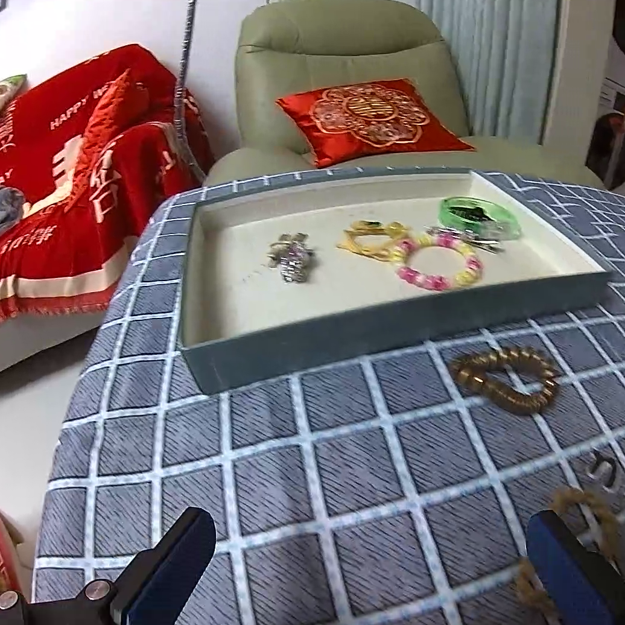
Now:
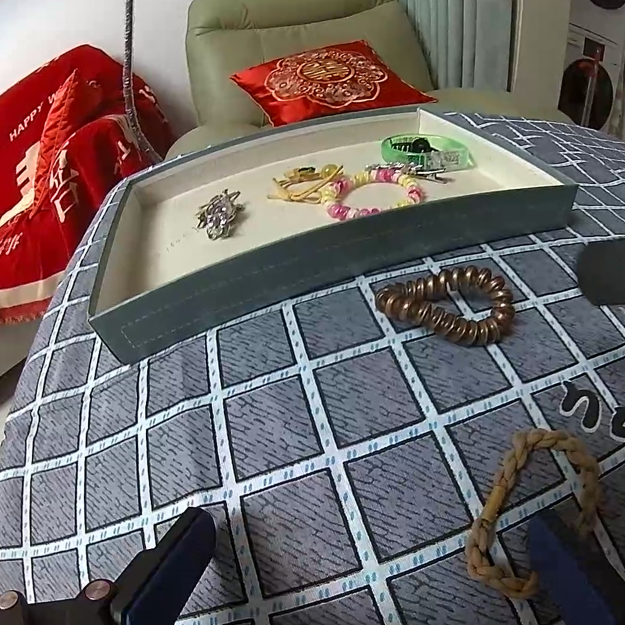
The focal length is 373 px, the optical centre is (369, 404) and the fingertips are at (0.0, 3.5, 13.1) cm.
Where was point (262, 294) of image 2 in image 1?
[344, 348]
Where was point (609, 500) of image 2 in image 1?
[621, 546]
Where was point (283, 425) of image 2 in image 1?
[369, 470]
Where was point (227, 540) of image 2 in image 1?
[319, 567]
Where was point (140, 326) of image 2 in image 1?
[232, 363]
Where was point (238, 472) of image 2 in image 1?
[330, 509]
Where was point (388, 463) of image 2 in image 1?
[458, 509]
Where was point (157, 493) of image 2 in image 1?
[247, 522]
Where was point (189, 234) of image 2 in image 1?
[260, 271]
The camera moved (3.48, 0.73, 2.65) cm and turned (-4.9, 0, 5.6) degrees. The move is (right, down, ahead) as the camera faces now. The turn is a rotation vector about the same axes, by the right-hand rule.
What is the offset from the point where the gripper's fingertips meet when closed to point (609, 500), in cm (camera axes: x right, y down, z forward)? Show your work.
In image 1: (621, 546)
Lens distortion: too large to triangulate
Depth ≈ 11.5 cm
Right of the camera ≈ 8.9 cm
Down from the camera ≈ 3.6 cm
From the fingertips = (right, down, depth) - fingertips = (8.9, 3.6, 11.5) - (0.0, 3.5, 13.1) = (8.9, 0.1, -1.6) cm
Between the fingers? no
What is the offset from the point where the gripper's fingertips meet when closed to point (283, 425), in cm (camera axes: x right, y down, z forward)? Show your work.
In image 1: (369, 470)
Lens distortion: small
With the camera's turn undone = (369, 470) rotated by (4.9, 0, -5.6) degrees = (374, 437)
Parallax in x = 374 - 283 = 91 px
Pixels from centre = 374 - 369 = 5 px
Depth = (focal length · move right - pixels from centre · move ahead) / parallax = (373 · 3.48 - 5 · 2.65) / 91 = (1298.04 - 13.25) / 91 = 1284.79 / 91 = 14.1 cm
Right of the camera = (x - centre x) · depth / focal length = (283 - 369) · 14.1 / 373 = -3.3 cm
Down from the camera = (y - centre y) · depth / focal length = (425 - 404) · 14.1 / 373 = 0.8 cm
From the fingertips = (right, down, depth) - fingertips = (-3.3, 0.8, 14.1) - (0.0, 3.5, 13.1) = (-3.3, -2.7, 1.0) cm
Between the fingers? no
